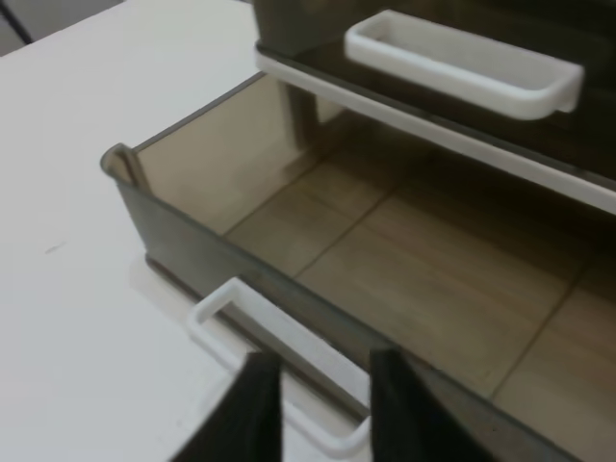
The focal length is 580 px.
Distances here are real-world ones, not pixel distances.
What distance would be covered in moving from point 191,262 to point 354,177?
160 millimetres

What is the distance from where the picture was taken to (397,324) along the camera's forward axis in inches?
13.22

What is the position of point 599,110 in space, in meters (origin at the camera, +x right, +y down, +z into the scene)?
(0.127, -0.053, 0.260)

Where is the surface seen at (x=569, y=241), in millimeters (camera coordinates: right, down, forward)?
(162, 6, 369)

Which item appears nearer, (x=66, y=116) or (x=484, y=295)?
(x=484, y=295)

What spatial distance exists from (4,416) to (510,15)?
1.054 feet

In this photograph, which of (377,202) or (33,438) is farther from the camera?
(377,202)

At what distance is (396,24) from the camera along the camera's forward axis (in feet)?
1.031

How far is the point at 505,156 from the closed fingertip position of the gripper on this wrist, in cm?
19.7

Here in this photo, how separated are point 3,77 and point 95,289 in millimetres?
338

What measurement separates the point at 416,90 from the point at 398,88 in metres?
0.011

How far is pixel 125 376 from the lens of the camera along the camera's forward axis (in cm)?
32.4

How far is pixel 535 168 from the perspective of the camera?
276 millimetres

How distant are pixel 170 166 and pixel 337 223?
0.383 feet

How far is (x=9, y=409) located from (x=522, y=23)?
320 mm

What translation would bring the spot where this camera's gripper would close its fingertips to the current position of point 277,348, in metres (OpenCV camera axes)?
(-0.020, 0.033, 0.194)

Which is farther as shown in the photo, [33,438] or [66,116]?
[66,116]

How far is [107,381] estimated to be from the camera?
323mm

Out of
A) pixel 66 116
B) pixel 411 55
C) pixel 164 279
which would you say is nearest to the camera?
pixel 411 55

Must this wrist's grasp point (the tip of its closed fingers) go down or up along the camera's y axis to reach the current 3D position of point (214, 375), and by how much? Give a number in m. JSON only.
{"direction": "down", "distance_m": 0.048}

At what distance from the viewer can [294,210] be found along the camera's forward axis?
16.37 inches

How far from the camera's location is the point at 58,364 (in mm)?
334

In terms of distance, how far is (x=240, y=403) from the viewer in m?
0.091

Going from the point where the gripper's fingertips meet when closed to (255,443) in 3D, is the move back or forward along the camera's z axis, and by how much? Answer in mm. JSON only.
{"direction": "back", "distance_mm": 40}

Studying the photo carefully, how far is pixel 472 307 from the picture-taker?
1.120 feet

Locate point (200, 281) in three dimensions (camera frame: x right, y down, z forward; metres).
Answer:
(-0.062, 0.028, 0.333)

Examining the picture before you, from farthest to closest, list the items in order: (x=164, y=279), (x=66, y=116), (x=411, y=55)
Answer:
1. (x=66, y=116)
2. (x=164, y=279)
3. (x=411, y=55)
